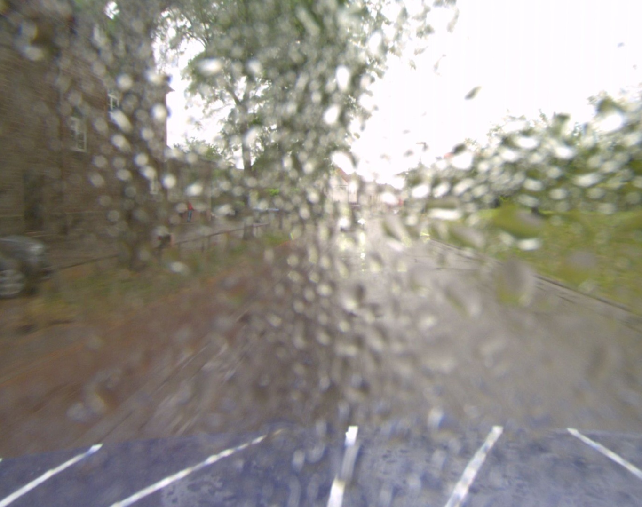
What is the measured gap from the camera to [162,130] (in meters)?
29.7

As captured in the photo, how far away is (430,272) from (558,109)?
15518mm

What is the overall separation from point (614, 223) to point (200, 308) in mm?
13932

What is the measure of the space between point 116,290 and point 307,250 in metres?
9.44

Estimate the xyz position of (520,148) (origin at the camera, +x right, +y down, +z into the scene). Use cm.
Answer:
(929, -484, 1875)

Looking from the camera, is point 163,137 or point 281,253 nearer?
point 281,253

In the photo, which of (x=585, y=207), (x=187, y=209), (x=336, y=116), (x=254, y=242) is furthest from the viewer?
(x=187, y=209)

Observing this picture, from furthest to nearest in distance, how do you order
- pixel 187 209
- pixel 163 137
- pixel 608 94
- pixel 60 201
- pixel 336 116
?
pixel 187 209 → pixel 163 137 → pixel 60 201 → pixel 336 116 → pixel 608 94

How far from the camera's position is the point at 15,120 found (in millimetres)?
17321

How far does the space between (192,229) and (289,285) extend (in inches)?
764

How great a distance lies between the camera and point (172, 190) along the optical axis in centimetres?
3151

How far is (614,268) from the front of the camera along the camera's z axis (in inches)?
361

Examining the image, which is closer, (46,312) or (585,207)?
(46,312)

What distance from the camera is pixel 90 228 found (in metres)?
22.3

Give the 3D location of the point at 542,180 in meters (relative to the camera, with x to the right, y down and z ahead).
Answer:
(9.88, -3.25, 18.01)

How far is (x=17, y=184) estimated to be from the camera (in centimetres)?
1763

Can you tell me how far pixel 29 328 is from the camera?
20.9ft

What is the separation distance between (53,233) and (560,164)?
73.0 feet

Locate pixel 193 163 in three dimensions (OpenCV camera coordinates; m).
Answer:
(-10.19, -7.36, 35.09)

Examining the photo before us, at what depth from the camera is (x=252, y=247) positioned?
648 inches

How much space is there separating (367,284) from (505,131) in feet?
47.9

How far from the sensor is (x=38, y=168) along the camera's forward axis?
18.7 metres

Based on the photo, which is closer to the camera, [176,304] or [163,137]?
[176,304]
